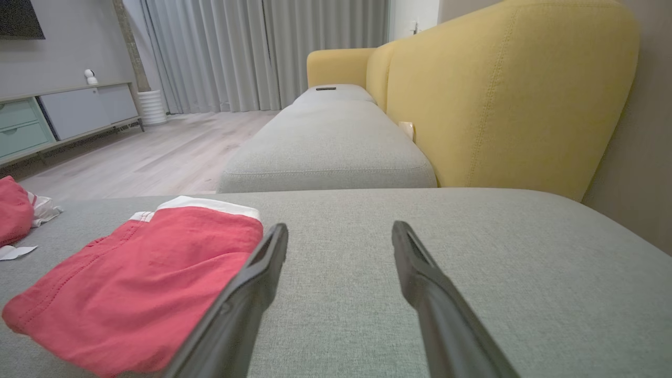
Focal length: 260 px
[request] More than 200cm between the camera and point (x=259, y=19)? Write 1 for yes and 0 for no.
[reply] 1
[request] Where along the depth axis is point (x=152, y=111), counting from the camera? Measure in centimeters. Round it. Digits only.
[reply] 287
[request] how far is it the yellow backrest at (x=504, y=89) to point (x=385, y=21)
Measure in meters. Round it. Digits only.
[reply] 3.41
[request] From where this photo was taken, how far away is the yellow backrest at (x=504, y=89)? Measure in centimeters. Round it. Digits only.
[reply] 47
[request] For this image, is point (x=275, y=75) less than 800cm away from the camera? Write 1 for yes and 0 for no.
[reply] 1
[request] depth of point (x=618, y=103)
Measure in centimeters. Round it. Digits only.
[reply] 46
